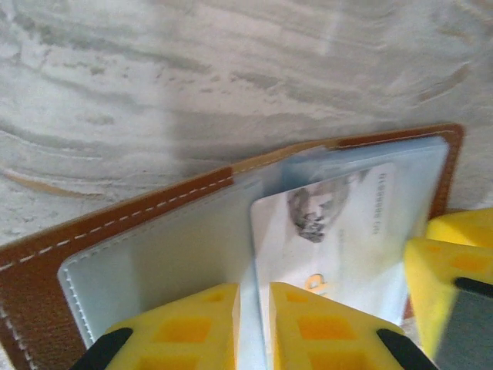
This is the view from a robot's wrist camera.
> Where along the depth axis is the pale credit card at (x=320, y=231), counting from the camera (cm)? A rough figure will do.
10cm
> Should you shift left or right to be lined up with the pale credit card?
Right
